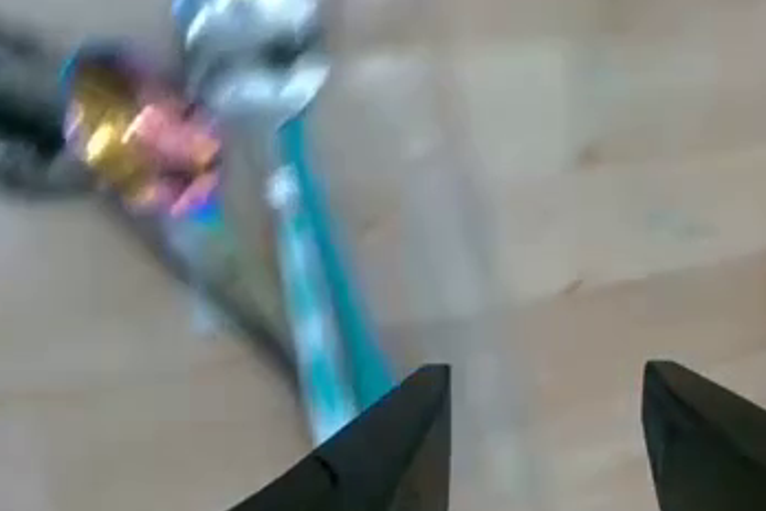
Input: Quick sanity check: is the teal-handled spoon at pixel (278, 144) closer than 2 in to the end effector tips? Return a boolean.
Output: False
